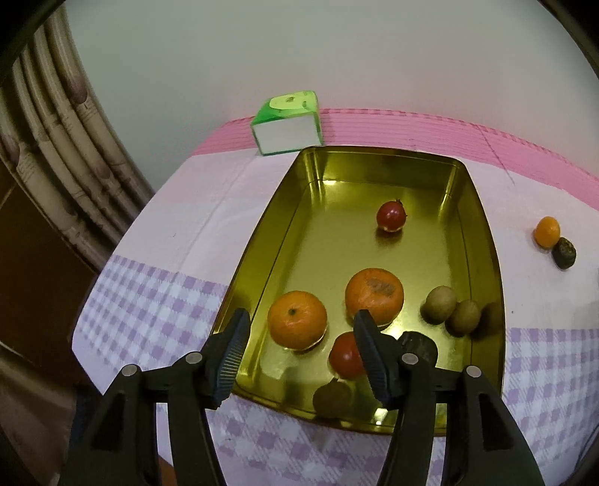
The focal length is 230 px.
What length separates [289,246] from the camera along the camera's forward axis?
0.711 ft

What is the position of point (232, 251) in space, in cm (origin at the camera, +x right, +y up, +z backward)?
(-7.0, 0.1, -22.9)

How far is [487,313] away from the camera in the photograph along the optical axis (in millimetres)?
116

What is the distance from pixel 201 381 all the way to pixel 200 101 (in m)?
0.629

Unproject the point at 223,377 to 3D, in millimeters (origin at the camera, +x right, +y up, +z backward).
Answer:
(-28, -45, -72)

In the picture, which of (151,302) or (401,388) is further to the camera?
(151,302)

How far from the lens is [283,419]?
0.429 ft

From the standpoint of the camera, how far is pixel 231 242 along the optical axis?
23.8 centimetres

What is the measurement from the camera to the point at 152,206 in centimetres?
32.8

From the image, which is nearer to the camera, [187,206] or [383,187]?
[383,187]

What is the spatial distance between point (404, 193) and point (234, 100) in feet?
1.495

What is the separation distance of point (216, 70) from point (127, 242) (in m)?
0.421

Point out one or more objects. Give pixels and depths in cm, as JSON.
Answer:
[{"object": "gold tin", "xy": [487, 239], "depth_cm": 13.0}, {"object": "dark fruit", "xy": [419, 346], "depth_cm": 12.3}, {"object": "tangerine", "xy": [297, 320], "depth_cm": 14.1}]

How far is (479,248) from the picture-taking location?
0.144 meters

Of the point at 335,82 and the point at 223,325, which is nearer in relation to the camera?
the point at 223,325

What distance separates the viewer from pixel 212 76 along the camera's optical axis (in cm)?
39.4

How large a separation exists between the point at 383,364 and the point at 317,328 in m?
0.073

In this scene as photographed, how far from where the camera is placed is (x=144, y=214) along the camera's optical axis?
0.322 metres
